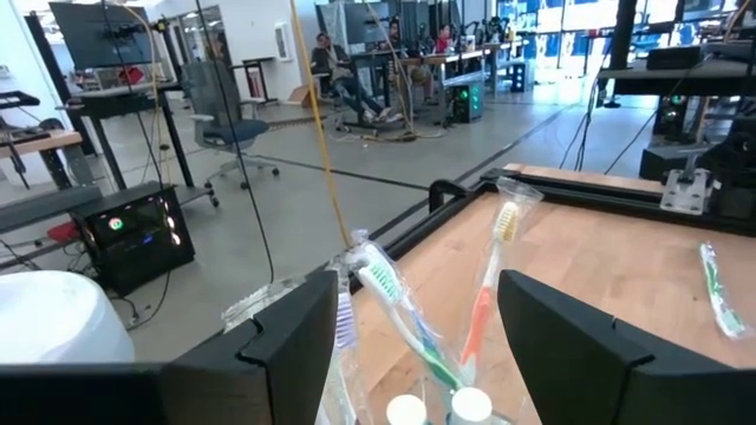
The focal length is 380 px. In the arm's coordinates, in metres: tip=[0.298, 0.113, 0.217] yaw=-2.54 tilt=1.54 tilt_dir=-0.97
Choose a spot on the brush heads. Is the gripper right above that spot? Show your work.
Brush heads: at (379, 280)
Going straight down, the gripper lands: below the image
Offset right in the image ≈ -0.015 m
Offset up in the image ≈ 0.094 m
Image right, in the arm's axes = (cos(yaw), sin(yaw)) = (cos(-2.54), sin(-2.54)) = (-0.824, -0.566)
Image up, in the arm's axes = (-sin(yaw), cos(yaw)) = (0.566, -0.824)
Move = offset right × image right + offset up × image up = -0.015 × (-0.824, -0.566) + 0.094 × (0.566, -0.824) = (0.066, -0.069) m
Goal = tip + move = (0.298, 0.113) + (0.066, -0.069) = (0.364, 0.044) m
Distance to move = √(0.066² + (-0.069)²) = 0.095 m
Lined up (within 0.02 m)? 0.095 ≥ 0.02, so no
